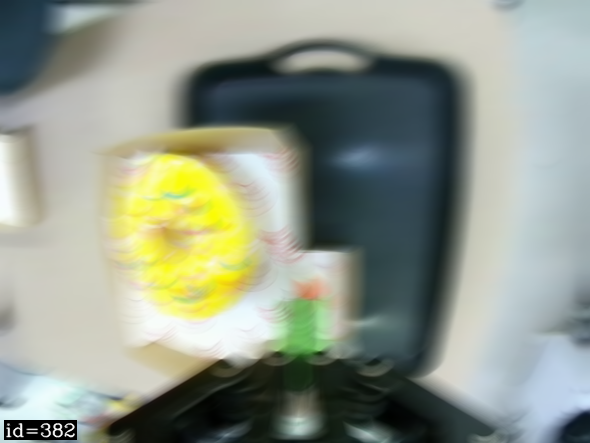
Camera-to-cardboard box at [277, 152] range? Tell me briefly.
Roughly 159 millimetres from the viewpoint.
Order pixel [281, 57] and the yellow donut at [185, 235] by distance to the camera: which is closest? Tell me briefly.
It looks like the yellow donut at [185, 235] is nearer.
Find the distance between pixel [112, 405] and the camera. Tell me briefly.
That's 681 millimetres.
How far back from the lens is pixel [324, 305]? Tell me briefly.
About 371 millimetres.
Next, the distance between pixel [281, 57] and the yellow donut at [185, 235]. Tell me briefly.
They're about 213 millimetres apart.
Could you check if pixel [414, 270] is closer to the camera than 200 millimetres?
no
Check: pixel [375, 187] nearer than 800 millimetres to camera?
yes
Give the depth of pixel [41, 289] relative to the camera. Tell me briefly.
Estimated at 434 millimetres.
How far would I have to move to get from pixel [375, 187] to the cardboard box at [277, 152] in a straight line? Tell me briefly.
About 209 millimetres, straight-line.
